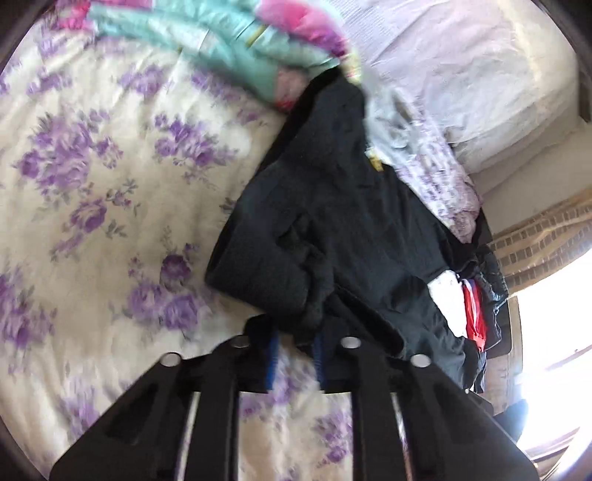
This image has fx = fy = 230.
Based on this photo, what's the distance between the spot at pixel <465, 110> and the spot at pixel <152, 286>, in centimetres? 85.7 centimetres
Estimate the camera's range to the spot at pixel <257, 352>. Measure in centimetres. 7.9 centimetres
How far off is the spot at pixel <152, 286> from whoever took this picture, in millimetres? 94 millimetres
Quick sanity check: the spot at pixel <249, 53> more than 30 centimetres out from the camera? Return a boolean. False
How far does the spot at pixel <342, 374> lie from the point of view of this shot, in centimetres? 6.9 centimetres
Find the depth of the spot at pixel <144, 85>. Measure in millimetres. 113 millimetres
